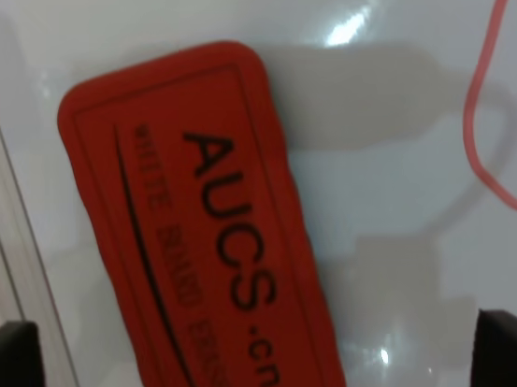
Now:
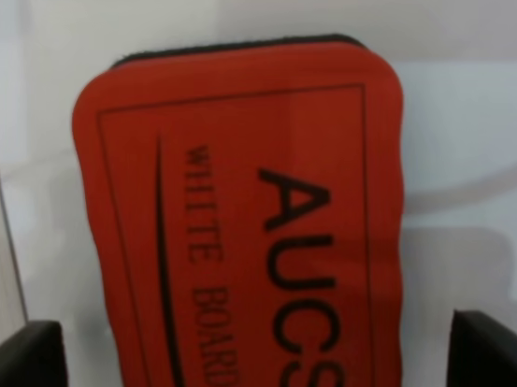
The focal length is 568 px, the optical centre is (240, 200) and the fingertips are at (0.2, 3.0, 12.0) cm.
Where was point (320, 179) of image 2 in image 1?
[223, 133]
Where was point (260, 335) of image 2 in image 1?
[209, 258]
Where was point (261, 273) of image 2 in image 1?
[199, 209]
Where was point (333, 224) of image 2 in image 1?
[240, 164]
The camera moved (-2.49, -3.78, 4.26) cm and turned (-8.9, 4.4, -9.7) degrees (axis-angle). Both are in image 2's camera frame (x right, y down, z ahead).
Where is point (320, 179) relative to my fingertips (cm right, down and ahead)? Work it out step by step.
Match in image 1: (223, 133)
Lens distortion: small
Without the rotation = (223, 133) rotated by (8.9, -4.4, 9.7) degrees = (198, 35)
Parallax in y = 35 - 179 = -144 px
Pixels from centre = 35 - 200 = -165 px
Depth = (focal length * move down - pixels from centre * move ahead) / parallax = (568 * (-3.78) - (-165) * 4.26) / (-144) = (-2147.04 - (-702.9)) / (-144) = -1444.14 / (-144) = 10.0 cm
Right of the camera = (x - centre x) * depth / focal length = (320 - 240) * 10.0 / 568 = 1.4 cm
Down from the camera = (y - centre y) * depth / focal length = (179 - 200) * 10.0 / 568 = -0.4 cm
Offset = (right, down, depth) - fingertips = (1.4, -0.4, 10.0) - (0.2, 3.0, 12.0) = (1.2, -3.4, -2.0) cm
Between the fingers? no
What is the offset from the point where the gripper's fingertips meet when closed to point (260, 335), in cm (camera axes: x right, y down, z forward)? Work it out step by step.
Match in image 1: (209, 258)
Lens distortion: small
Without the rotation = (209, 258) rotated by (8.9, -4.4, 9.7) degrees = (163, 160)
Parallax in y = 160 - 335 = -175 px
Pixels from centre = 160 - 200 = -40 px
Depth = (focal length * move down - pixels from centre * move ahead) / parallax = (568 * (-3.78) - (-40) * 4.26) / (-175) = (-2147.04 - (-170.4)) / (-175) = -1976.64 / (-175) = 11.3 cm
Right of the camera = (x - centre x) * depth / focal length = (260 - 240) * 11.3 / 568 = 0.4 cm
Down from the camera = (y - centre y) * depth / focal length = (335 - 200) * 11.3 / 568 = 2.7 cm
Offset = (right, down, depth) - fingertips = (0.4, 2.7, 11.3) - (0.2, 3.0, 12.0) = (0.2, -0.3, -0.7) cm
Between the fingers? yes
